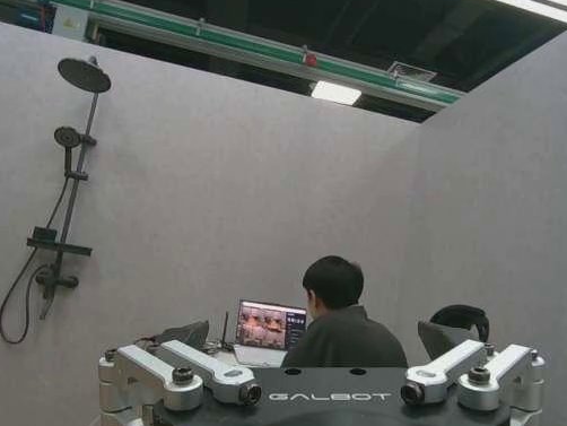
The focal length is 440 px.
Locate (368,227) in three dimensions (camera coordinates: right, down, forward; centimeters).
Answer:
(49.2, 8.4, 254.6)

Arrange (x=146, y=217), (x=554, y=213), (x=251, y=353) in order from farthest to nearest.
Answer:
1. (x=146, y=217)
2. (x=251, y=353)
3. (x=554, y=213)

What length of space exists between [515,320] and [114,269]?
1.85 m

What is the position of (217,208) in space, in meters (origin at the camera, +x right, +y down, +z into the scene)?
(-0.356, -0.025, 2.399)

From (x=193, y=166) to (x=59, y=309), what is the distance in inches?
38.79

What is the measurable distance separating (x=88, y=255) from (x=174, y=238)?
43.1cm

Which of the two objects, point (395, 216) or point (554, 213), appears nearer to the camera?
point (554, 213)

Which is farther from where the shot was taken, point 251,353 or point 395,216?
point 395,216

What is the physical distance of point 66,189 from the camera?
7.424 feet

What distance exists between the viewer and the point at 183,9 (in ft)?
17.11

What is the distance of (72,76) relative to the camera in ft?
6.58

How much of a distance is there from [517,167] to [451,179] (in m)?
0.48

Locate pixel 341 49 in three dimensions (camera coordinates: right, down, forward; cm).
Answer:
(71.0, -200.2, 544.0)

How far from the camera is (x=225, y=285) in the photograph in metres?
2.36

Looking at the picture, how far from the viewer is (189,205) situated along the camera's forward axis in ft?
7.79

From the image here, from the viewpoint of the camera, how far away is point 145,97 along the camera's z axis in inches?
94.40

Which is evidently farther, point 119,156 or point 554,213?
point 119,156

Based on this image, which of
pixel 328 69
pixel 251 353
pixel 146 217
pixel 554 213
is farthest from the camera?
pixel 328 69

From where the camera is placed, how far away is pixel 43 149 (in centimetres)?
226.9

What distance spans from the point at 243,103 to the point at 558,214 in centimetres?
165.9

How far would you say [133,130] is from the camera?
2366mm

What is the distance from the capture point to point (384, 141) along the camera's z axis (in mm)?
2627

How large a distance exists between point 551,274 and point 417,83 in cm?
353.1
